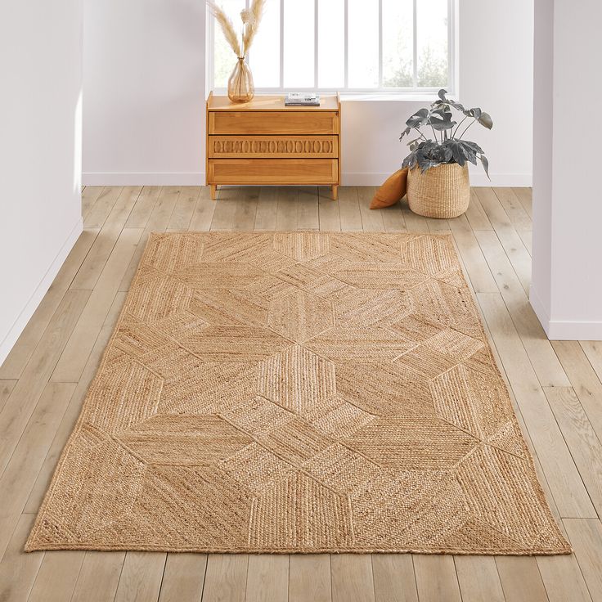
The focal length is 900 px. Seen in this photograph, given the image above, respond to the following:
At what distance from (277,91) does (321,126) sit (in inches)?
30.2

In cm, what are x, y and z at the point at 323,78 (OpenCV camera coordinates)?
(15, -153, 614)

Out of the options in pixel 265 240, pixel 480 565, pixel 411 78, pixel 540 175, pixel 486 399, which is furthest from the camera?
pixel 411 78

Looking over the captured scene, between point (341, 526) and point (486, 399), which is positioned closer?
point (341, 526)

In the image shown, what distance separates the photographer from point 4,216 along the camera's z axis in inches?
144

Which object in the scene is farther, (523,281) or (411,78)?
(411,78)

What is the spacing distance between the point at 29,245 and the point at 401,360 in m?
1.74

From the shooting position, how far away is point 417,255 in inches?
190

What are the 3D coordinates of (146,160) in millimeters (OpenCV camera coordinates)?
(-1042, -948, 6051)

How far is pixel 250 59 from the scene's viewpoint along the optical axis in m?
6.12

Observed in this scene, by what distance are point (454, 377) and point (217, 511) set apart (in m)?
1.23

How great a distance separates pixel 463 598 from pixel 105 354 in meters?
1.88

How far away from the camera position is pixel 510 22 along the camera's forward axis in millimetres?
5762

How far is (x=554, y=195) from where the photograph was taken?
147 inches

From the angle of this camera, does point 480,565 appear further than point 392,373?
No

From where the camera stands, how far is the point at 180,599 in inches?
95.0

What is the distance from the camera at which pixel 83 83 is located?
581 cm

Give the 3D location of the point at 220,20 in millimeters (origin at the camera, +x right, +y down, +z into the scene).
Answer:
(-500, -1739, 5559)

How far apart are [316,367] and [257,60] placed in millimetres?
3183

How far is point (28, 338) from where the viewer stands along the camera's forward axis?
3836 mm

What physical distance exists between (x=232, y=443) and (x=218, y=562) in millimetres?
587

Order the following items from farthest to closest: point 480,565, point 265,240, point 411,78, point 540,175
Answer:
point 411,78, point 265,240, point 540,175, point 480,565

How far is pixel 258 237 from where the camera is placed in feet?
16.7
